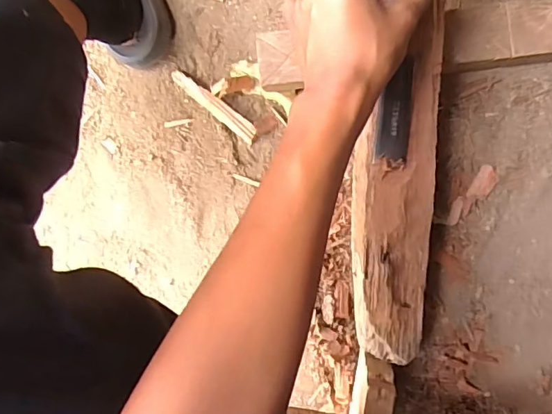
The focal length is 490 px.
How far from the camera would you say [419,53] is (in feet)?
1.258

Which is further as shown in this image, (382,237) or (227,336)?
(382,237)

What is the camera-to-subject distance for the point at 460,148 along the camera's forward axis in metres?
0.475

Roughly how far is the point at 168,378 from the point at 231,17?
1.355 feet

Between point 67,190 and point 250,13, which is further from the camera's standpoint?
point 67,190

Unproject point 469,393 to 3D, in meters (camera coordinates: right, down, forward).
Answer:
(0.201, 0.194, 0.509)

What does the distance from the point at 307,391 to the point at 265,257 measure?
337 millimetres

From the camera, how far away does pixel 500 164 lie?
472 mm

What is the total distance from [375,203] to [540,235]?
0.199m

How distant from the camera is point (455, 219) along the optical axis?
491mm

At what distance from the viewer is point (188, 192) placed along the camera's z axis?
53.9 cm

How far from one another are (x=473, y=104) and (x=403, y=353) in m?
0.248

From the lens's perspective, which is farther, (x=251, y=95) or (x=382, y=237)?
(x=251, y=95)

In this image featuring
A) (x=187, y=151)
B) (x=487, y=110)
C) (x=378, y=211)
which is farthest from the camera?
(x=187, y=151)

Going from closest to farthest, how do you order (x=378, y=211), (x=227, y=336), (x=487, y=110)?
(x=227, y=336) → (x=378, y=211) → (x=487, y=110)

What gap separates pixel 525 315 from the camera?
0.496m

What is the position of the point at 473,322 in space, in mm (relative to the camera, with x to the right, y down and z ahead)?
(201, 118, 498)

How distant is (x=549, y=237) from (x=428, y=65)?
0.230m

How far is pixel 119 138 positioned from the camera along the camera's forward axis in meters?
0.556

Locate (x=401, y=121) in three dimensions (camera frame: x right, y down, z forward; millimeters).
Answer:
(99, -67, 385)

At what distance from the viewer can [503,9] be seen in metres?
0.442

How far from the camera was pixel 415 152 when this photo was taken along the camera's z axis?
0.401m

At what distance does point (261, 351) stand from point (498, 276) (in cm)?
35.6
